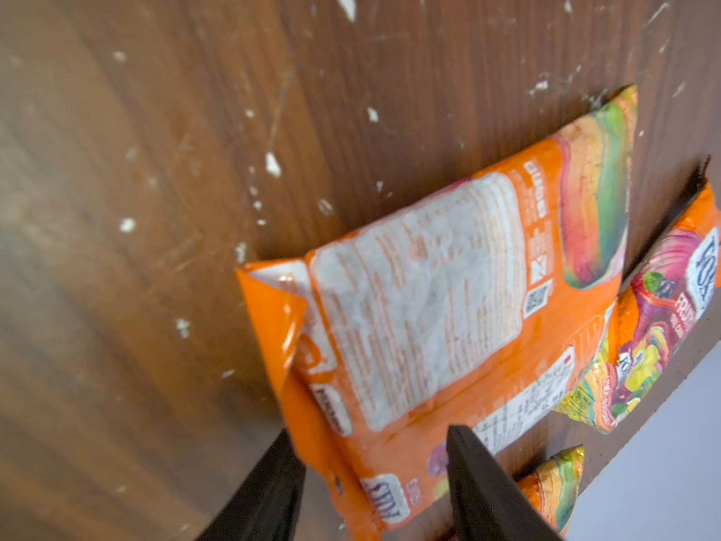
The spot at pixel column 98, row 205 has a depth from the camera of 6 centimeters.
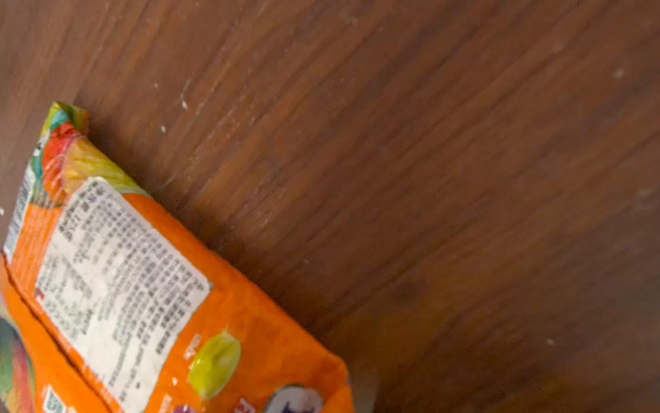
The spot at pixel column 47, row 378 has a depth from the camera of 13 centimeters.
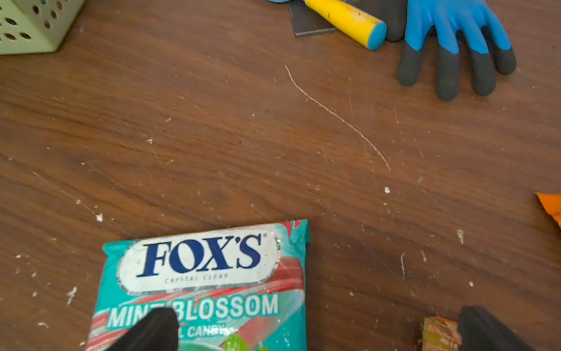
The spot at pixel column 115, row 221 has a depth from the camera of 25 centimeters.
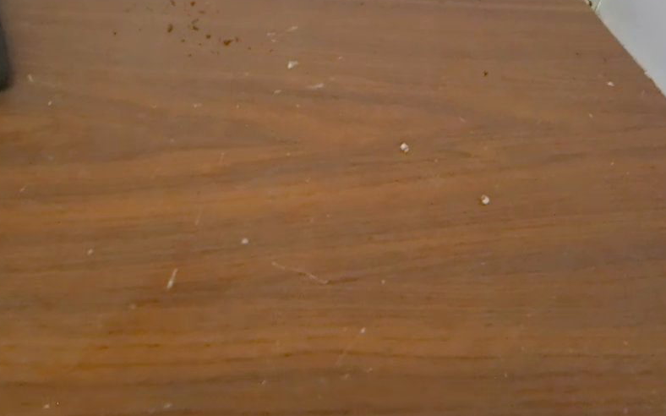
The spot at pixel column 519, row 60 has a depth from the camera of 35 centimeters.
